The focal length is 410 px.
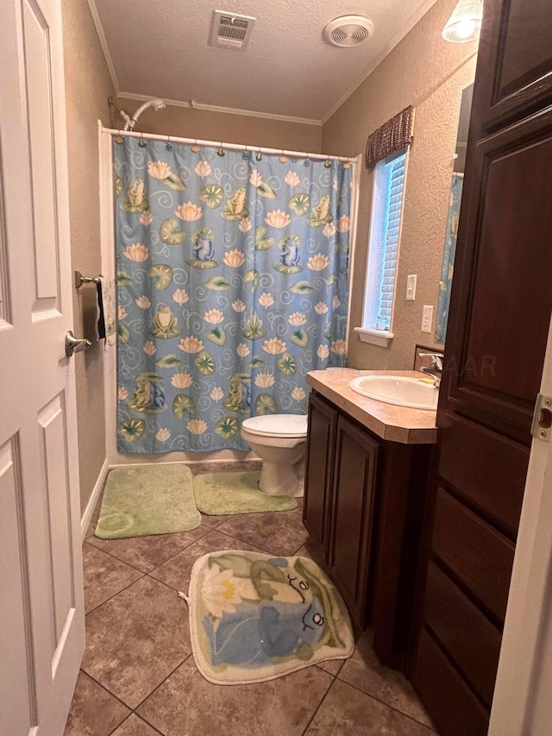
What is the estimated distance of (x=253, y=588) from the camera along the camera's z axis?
1613 millimetres

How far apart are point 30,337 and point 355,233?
230 centimetres

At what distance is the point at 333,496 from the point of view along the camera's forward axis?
1.56m

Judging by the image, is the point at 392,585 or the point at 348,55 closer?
the point at 392,585

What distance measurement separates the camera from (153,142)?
238 cm

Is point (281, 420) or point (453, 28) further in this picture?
point (281, 420)

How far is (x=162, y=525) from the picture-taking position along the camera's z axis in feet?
6.63

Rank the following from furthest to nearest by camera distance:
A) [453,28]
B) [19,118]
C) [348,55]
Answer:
[348,55]
[453,28]
[19,118]

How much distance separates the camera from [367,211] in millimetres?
2504

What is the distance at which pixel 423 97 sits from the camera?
6.13ft

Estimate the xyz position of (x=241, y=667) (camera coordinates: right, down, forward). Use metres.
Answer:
(-0.11, 0.94, 1.27)

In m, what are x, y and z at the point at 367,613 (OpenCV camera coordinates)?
(0.29, 0.79, 1.30)

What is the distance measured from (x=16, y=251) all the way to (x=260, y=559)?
60.9 inches

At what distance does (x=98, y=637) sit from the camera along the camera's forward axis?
1366 mm

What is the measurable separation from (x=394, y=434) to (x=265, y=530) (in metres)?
1.18

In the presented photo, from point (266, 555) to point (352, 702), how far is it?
708 millimetres

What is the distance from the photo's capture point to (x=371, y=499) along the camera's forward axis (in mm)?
1233

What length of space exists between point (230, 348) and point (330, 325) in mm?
701

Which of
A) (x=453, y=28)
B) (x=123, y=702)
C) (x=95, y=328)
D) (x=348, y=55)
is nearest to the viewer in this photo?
(x=123, y=702)

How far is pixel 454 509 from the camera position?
1023 mm

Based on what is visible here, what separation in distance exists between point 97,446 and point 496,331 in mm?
2143

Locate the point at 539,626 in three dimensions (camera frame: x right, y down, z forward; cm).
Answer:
(33, 33, 52)

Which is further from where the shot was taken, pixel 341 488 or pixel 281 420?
pixel 281 420
